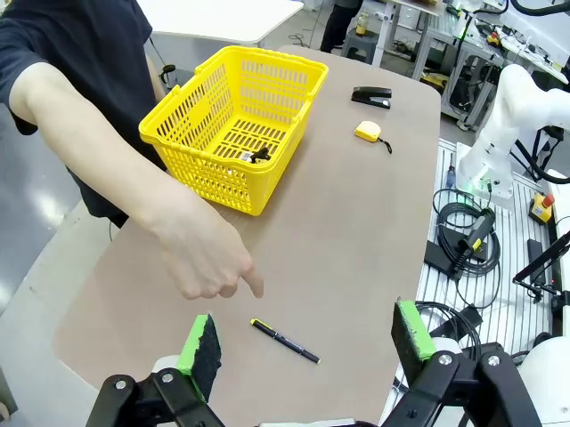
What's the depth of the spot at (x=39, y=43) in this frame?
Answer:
~15.2 inches
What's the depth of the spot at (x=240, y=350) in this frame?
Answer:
~19.7 inches
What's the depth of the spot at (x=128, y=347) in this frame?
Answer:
~19.1 inches
